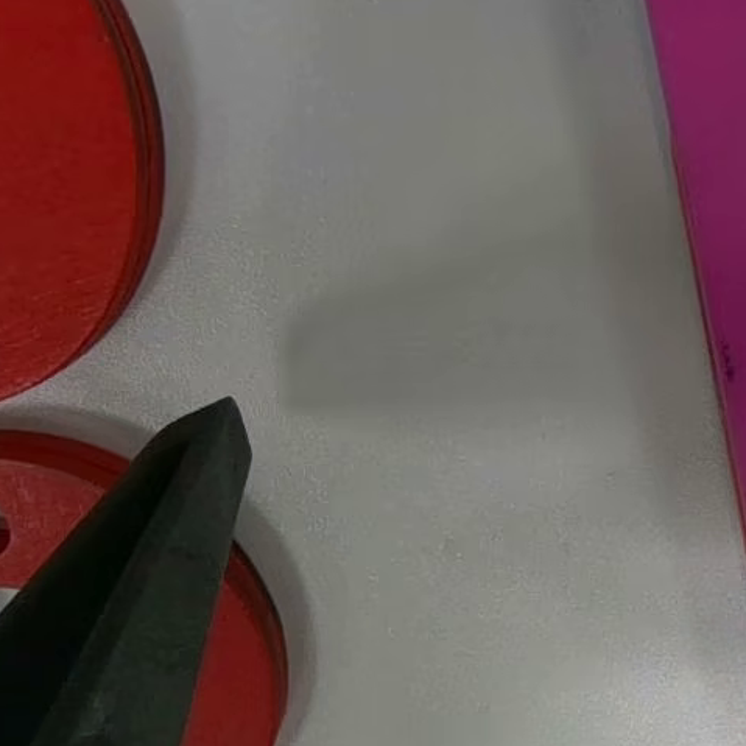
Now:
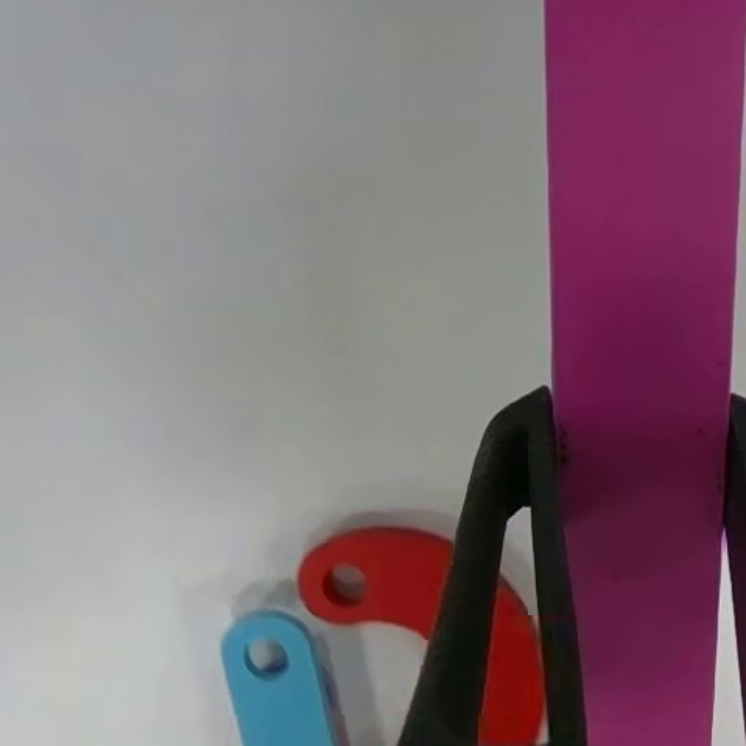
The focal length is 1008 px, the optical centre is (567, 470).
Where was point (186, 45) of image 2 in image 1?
out of view
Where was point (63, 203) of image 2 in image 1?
out of view
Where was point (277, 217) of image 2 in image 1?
out of view
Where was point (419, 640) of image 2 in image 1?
out of view
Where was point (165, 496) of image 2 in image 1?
out of view
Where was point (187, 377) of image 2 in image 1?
out of view
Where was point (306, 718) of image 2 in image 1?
out of view
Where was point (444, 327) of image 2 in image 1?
out of view
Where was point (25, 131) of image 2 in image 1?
out of view
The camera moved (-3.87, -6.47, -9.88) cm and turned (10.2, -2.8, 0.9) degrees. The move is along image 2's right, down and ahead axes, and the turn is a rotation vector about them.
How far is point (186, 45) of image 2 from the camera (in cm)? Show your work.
In image 1: out of view, so can't triangulate
Estimated depth ≈ 20.1 cm
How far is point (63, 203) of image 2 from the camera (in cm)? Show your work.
In image 1: out of view, so can't triangulate
Estimated depth ≈ 20.9 cm
